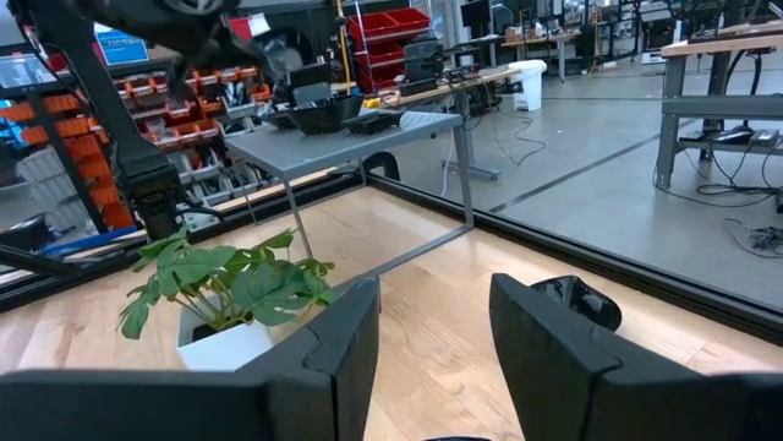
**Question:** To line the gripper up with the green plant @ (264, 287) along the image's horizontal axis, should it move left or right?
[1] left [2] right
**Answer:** [1]

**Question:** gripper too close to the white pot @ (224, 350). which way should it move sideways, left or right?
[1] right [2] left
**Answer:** [1]

